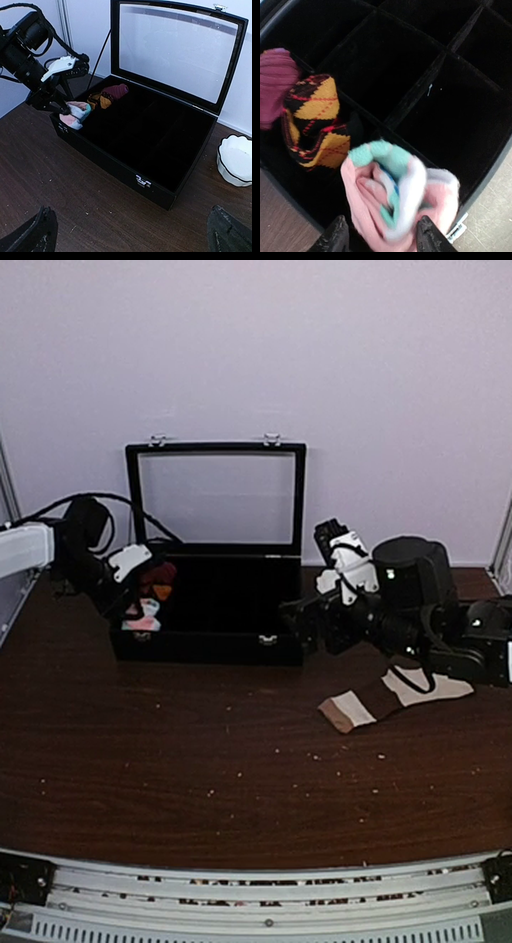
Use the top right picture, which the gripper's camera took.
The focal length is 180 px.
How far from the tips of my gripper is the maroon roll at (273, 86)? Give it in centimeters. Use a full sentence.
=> The separation between the fingertips and the maroon roll at (273, 86) measures 15.2 centimeters.
